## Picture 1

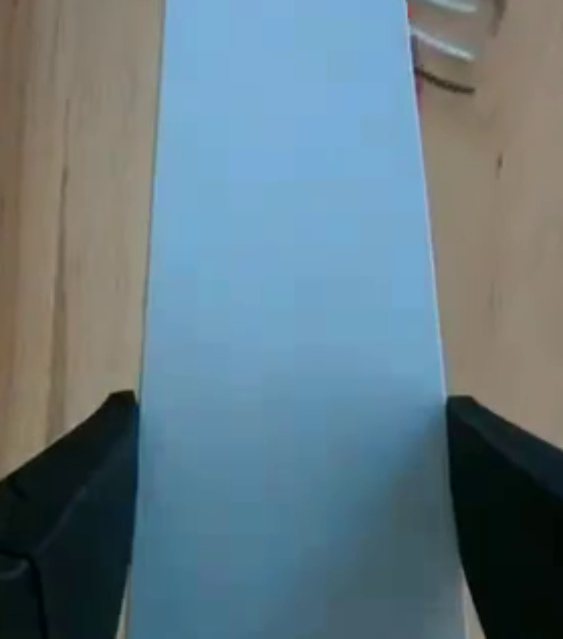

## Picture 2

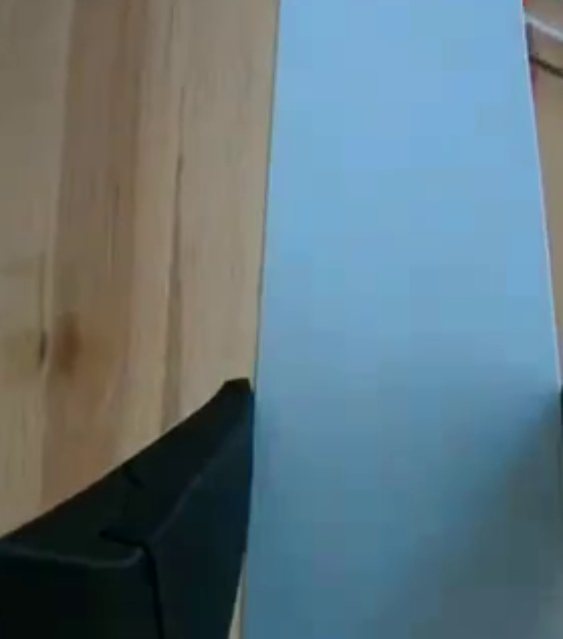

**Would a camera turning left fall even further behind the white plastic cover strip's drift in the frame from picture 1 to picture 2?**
yes

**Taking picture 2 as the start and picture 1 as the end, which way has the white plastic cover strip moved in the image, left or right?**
left

